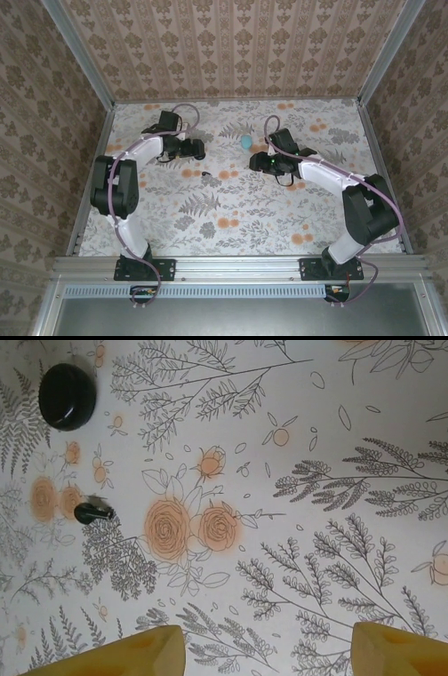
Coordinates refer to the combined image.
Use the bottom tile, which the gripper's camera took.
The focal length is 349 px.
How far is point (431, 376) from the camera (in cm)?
14.9
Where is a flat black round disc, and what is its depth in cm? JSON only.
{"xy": [67, 396], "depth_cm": 24.6}
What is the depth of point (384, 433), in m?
0.16
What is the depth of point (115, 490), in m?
0.25
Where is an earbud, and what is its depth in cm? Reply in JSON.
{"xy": [93, 512], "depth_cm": 24.8}
